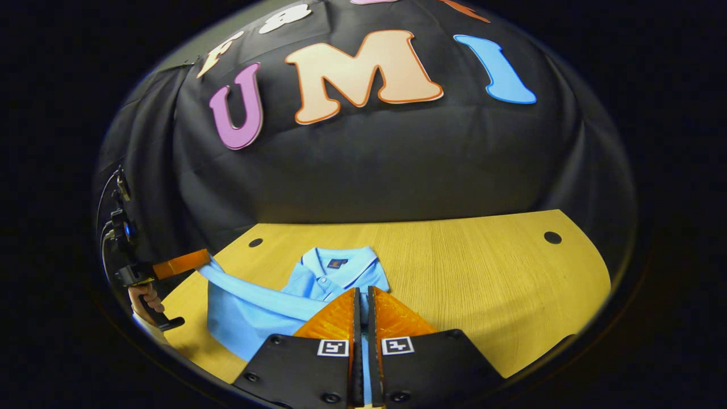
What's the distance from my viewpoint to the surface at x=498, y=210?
around 40.9 cm
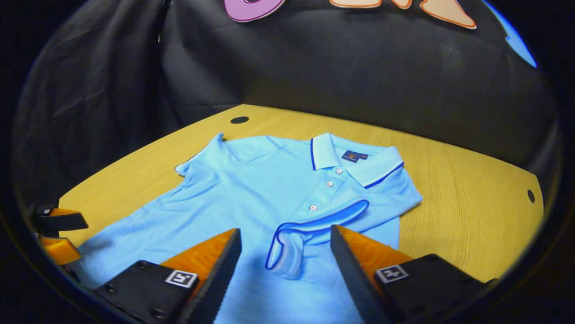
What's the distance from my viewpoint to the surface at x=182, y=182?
around 26.3 cm
